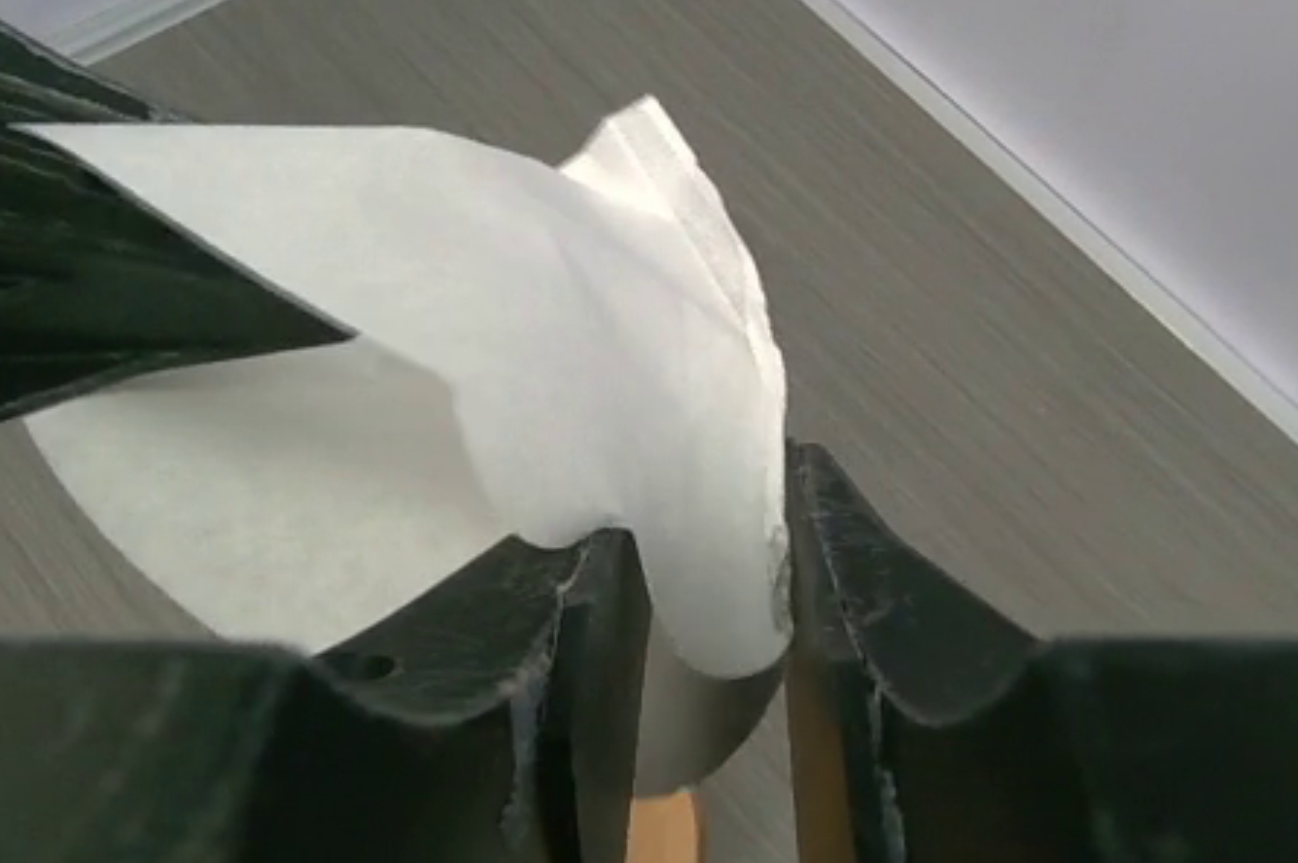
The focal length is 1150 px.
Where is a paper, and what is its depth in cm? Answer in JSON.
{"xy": [558, 371], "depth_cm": 14.3}
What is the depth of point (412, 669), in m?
0.075
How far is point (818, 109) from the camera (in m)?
0.742
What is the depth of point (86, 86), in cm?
13.2
